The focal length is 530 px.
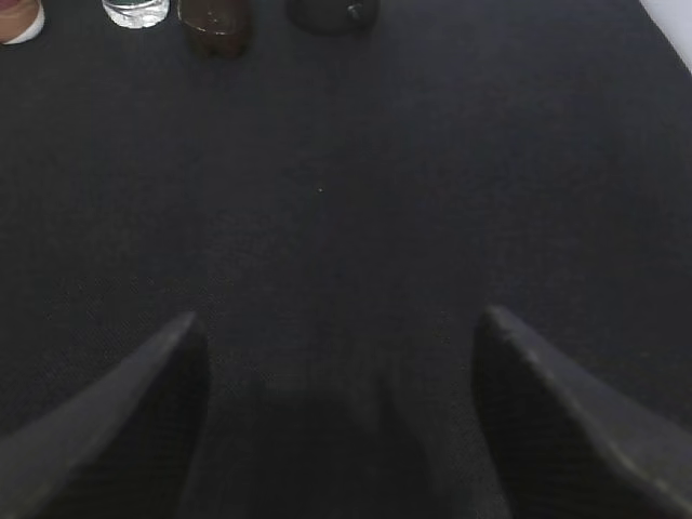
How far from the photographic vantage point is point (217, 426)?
0.250 metres

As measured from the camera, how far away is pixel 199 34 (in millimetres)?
389

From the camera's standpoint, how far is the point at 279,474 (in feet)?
0.784

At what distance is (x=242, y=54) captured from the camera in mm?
416

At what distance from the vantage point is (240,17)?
0.397 m

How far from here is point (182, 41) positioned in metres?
0.425

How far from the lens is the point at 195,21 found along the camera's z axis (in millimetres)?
388

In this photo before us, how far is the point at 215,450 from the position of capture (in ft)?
0.799
